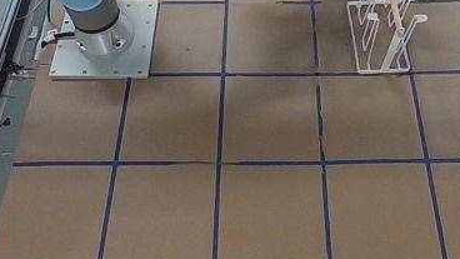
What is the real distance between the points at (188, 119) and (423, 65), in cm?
61.1
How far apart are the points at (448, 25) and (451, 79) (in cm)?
17.2
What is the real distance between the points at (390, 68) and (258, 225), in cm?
52.0
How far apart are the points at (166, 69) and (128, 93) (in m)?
0.11
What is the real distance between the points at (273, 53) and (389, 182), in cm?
44.0
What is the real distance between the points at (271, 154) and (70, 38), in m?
0.61
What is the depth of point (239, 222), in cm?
99.7
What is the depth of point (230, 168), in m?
1.06
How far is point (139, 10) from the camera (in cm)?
127.0
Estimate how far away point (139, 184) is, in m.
1.04
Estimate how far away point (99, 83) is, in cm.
116.8
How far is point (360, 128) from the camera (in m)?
1.10
